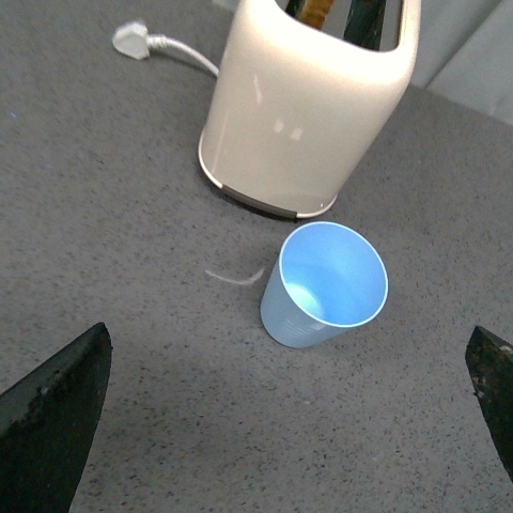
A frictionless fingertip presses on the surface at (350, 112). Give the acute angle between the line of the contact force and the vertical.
86 degrees

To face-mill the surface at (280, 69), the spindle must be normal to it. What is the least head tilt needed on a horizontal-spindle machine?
8 degrees

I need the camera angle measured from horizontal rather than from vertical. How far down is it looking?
56 degrees

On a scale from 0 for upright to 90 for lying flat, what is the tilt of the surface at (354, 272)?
7 degrees

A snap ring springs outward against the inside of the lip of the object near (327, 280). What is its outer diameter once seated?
7 centimeters

